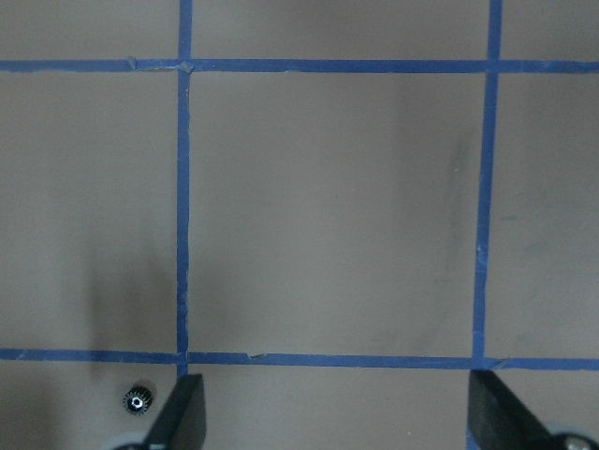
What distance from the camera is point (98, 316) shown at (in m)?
0.364

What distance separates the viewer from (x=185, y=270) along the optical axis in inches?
14.14

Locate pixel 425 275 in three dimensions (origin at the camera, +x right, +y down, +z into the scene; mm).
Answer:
(101, 41, 354)

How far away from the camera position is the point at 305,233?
354mm

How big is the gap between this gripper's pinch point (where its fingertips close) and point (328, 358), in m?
0.209

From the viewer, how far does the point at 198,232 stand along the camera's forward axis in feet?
1.169

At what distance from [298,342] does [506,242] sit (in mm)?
188

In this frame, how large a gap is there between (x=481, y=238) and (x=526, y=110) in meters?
0.106

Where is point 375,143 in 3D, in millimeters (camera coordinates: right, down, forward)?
(59, -65, 347)

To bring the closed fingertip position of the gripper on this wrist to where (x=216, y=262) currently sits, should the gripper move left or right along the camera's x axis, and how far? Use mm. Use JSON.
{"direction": "left", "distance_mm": 81}

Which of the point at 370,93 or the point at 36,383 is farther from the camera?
the point at 36,383

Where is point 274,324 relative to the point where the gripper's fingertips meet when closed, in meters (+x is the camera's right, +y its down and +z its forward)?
(-0.034, 0.025, 0.201)

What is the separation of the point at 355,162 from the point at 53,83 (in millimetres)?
251

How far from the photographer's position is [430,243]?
0.352m

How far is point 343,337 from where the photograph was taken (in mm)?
360

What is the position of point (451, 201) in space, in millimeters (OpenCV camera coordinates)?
(120, -19, 349)

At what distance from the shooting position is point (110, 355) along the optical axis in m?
0.367

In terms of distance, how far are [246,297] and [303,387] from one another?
3.53 inches

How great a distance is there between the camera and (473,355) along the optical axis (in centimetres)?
35.9

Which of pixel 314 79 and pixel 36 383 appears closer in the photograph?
pixel 314 79

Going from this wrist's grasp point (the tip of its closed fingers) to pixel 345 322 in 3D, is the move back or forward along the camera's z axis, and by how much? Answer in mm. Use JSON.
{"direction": "forward", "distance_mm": 199}

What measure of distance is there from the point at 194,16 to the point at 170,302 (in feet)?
0.756

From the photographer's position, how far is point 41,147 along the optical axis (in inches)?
13.96

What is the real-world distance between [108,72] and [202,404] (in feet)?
0.978
